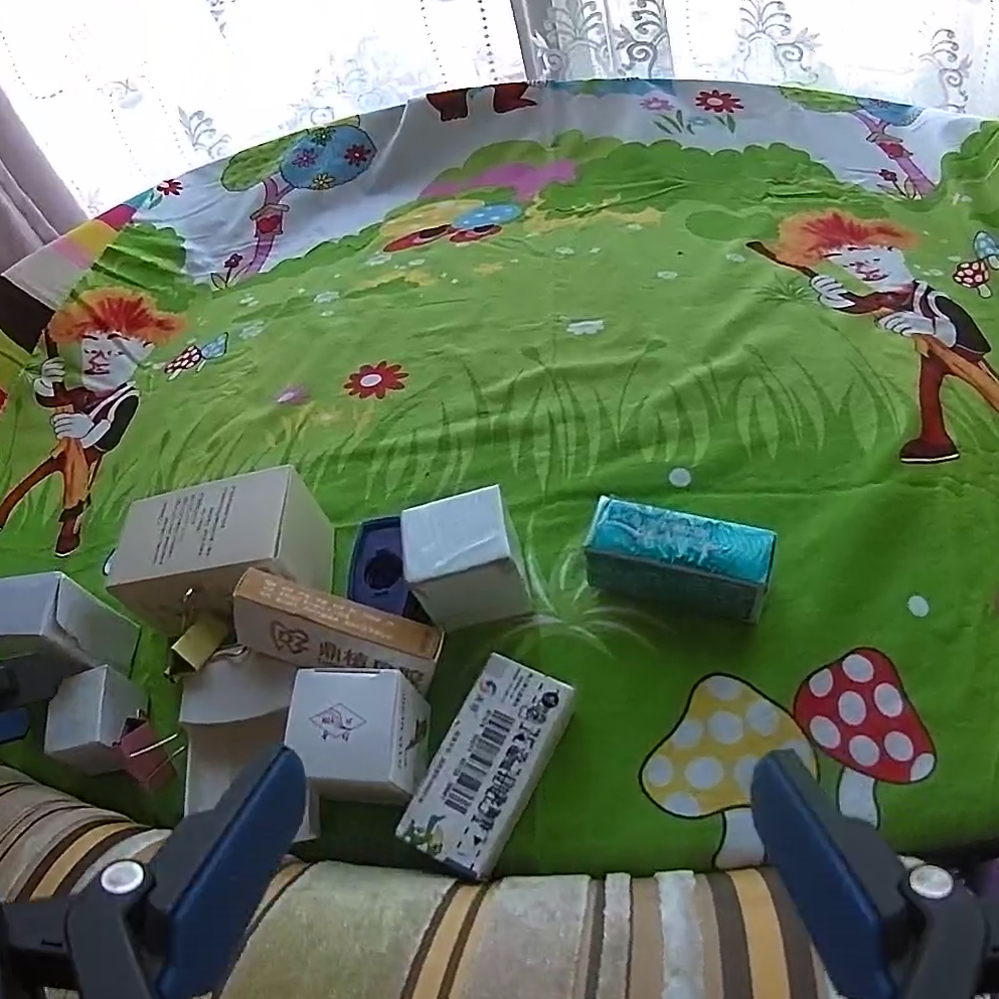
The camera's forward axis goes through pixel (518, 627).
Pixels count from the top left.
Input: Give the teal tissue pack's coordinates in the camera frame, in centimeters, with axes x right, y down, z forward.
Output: (5.2, -0.7, 21.8)
